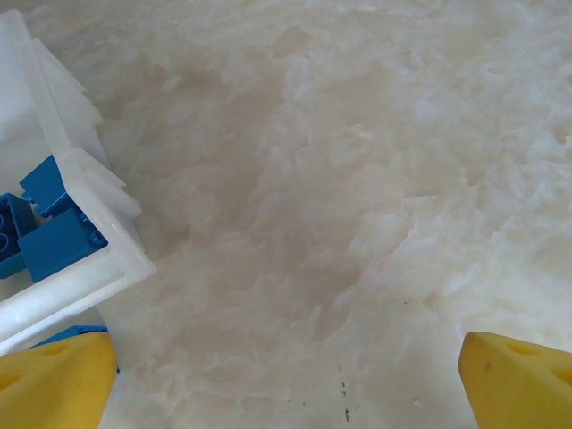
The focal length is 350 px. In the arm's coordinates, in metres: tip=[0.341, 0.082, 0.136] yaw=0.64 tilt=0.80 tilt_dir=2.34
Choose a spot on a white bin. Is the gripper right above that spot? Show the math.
White bin: pixel (48, 118)
Spot straight below the gripper: (314, 346)
Error right in the image: about -0.137 m
Error up in the image: about 0.117 m
Image right, in the arm's axes = (cos(yaw), sin(yaw)) = (cos(0.64), sin(0.64)) = (0.802, 0.597)
Image up, in the arm's axes = (-sin(yaw), cos(yaw)) = (-0.597, 0.802)
Move = error right * image right + error up * image up = -0.137 * (0.802, 0.597) + 0.117 * (-0.597, 0.802) = (-0.180, 0.012) m
Target = tip + move = (0.341, 0.082) + (-0.180, 0.012) = (0.161, 0.094) m
Length of the move = sqrt((-0.180)^2 + 0.012^2) = 0.180 m
Lined up (within 0.02 m)? 0.180 >= 0.02, so no
